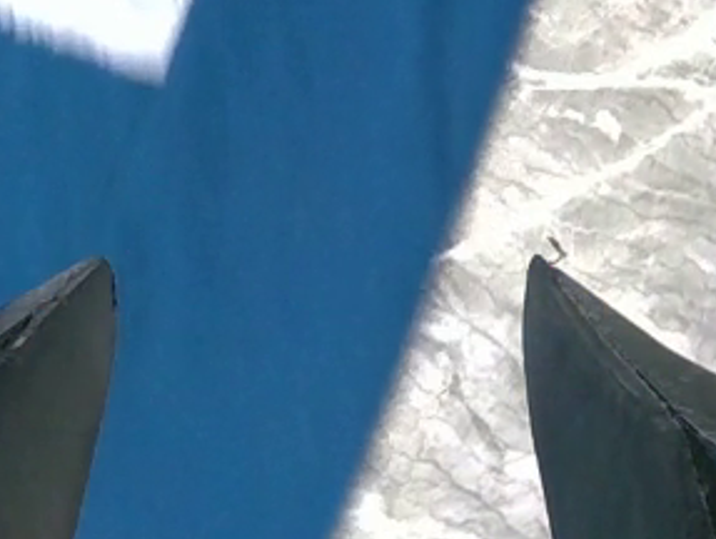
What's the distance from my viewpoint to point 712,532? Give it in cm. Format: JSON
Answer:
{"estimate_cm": 7.3}
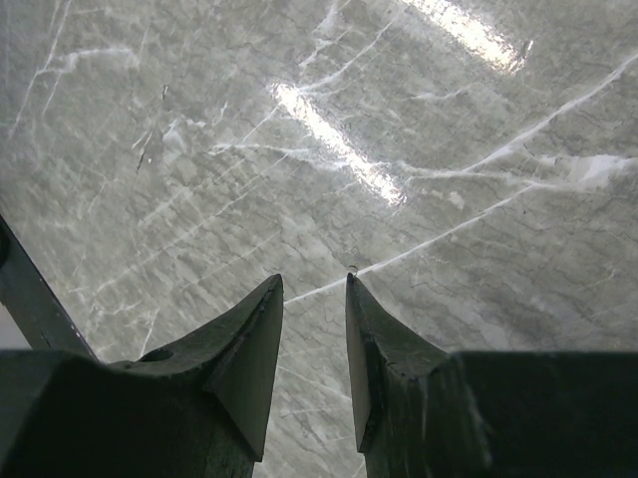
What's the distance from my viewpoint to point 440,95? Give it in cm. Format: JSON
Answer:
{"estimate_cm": 17.7}
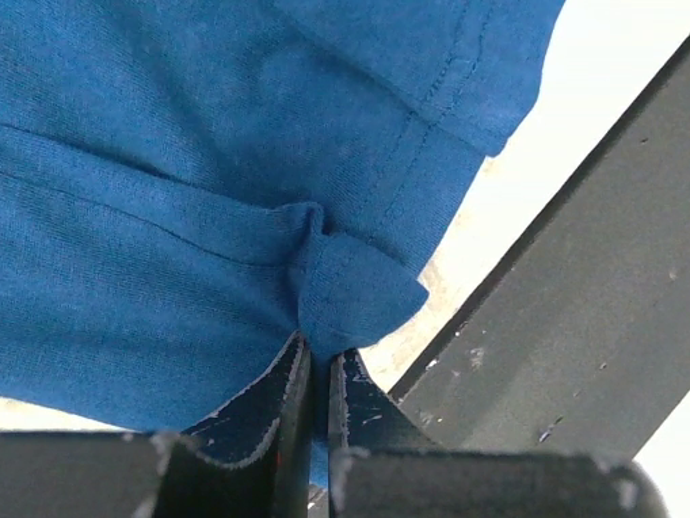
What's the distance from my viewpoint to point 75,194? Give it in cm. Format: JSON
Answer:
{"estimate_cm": 12.8}
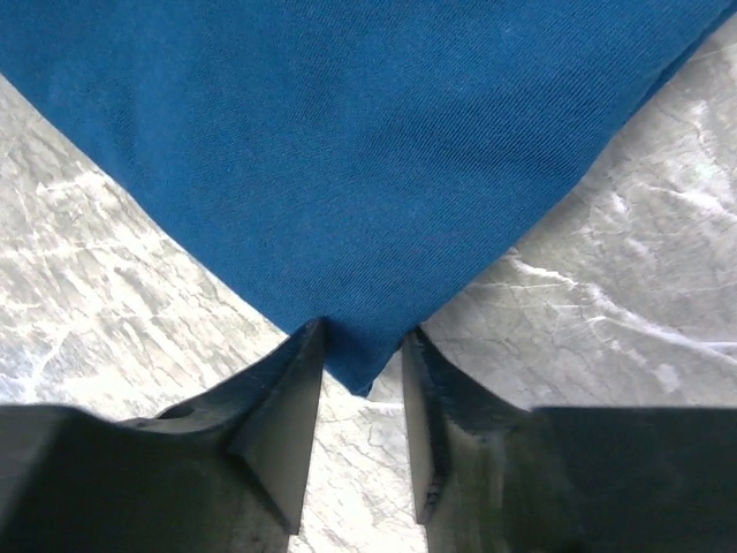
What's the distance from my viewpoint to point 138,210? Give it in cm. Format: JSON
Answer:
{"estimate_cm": 18.4}
